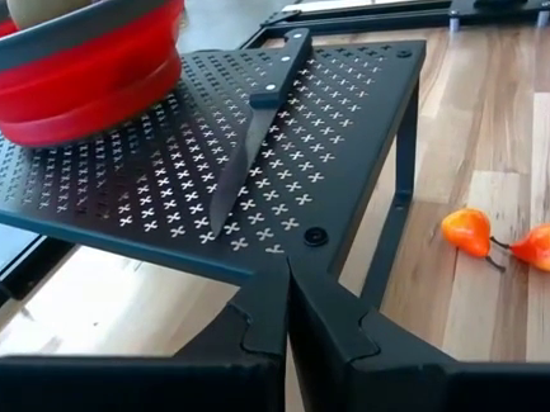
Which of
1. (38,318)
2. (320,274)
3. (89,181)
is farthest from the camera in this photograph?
(38,318)

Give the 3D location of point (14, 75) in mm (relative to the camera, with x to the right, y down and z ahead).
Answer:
(-136, -68, 206)

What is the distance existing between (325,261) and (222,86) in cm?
18.0

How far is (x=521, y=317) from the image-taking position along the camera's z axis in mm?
261

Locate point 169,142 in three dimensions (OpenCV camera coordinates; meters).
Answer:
(-0.061, -0.037, 0.236)

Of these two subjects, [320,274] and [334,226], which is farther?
[334,226]

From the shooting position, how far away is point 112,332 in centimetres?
31.2

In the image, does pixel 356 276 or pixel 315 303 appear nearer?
pixel 315 303

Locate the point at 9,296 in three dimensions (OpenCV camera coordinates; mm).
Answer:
(-246, 84, 363)

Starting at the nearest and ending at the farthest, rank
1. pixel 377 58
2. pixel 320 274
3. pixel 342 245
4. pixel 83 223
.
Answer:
pixel 320 274 < pixel 342 245 < pixel 83 223 < pixel 377 58

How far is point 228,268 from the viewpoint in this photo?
0.15 metres

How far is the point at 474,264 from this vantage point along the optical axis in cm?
29.9

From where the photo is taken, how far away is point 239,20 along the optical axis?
11.433ft

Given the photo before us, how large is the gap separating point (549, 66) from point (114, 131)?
486mm

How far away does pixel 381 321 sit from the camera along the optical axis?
7.0 cm

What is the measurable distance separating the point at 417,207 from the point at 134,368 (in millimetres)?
346

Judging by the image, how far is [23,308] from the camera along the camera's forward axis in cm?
35.2

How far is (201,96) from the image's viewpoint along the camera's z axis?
0.28m

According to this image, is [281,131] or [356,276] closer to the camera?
[281,131]

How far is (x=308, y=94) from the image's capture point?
25.3 cm

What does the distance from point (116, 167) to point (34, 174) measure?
6.0 cm

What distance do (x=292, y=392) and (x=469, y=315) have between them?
123mm

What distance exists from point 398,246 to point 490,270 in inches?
2.53
